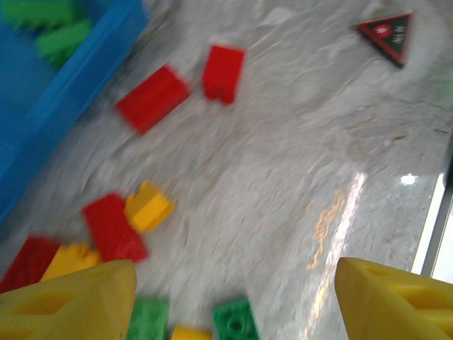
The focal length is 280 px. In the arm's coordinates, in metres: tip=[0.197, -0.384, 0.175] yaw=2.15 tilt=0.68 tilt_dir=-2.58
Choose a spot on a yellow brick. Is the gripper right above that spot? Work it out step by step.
Yellow brick: pixel (147, 207)
Going straight down, the gripper lands at: (232, 251)
Gap right in the image: about -0.067 m
Gap up in the image: about 0.036 m
Image right, in the arm's axes = (cos(yaw), sin(yaw)) = (cos(2.15), sin(2.15)) = (-0.547, 0.837)
Image up, in the arm's axes = (-sin(yaw), cos(yaw)) = (-0.837, -0.547)
Move = gap right * image right + gap up * image up = -0.067 * (-0.547, 0.837) + 0.036 * (-0.837, -0.547) = (0.007, -0.076) m
New position = tip + move = (0.197, -0.384) + (0.007, -0.076) = (0.204, -0.460) m
Distance to move = sqrt(0.007^2 + (-0.076)^2) = 0.076 m
Lined up (within 0.02 m)? 0.076 >= 0.02, so no
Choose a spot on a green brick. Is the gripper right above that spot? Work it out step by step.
Green brick: pixel (235, 321)
Going straight down, the gripper lands at: (232, 251)
Gap right in the image: about 0.002 m
Gap up in the image: about -0.052 m
Image right, in the arm's axes = (cos(yaw), sin(yaw)) = (cos(2.15), sin(2.15)) = (-0.547, 0.837)
Image up, in the arm's axes = (-sin(yaw), cos(yaw)) = (-0.837, -0.547)
Move = gap right * image right + gap up * image up = 0.002 * (-0.547, 0.837) + (-0.052) * (-0.837, -0.547) = (0.042, 0.030) m
New position = tip + move = (0.197, -0.384) + (0.042, 0.030) = (0.239, -0.354) m
Distance to move = sqrt(0.042^2 + 0.030^2) = 0.052 m
Lined up (within 0.02 m)? 0.052 >= 0.02, so no
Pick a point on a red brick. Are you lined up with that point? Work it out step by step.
Red brick: pixel (114, 227)
Going straight down, the gripper lands at: (232, 251)
Gap right in the image: about -0.098 m
Gap up in the image: about 0.021 m
Image right, in the arm's axes = (cos(yaw), sin(yaw)) = (cos(2.15), sin(2.15)) = (-0.547, 0.837)
Image up, in the arm's axes = (-sin(yaw), cos(yaw)) = (-0.837, -0.547)
Move = gap right * image right + gap up * image up = -0.098 * (-0.547, 0.837) + 0.021 * (-0.837, -0.547) = (0.036, -0.094) m
New position = tip + move = (0.197, -0.384) + (0.036, -0.094) = (0.233, -0.478) m
Distance to move = sqrt(0.036^2 + (-0.094)^2) = 0.101 m
Lined up (within 0.02 m)? 0.101 >= 0.02, so no
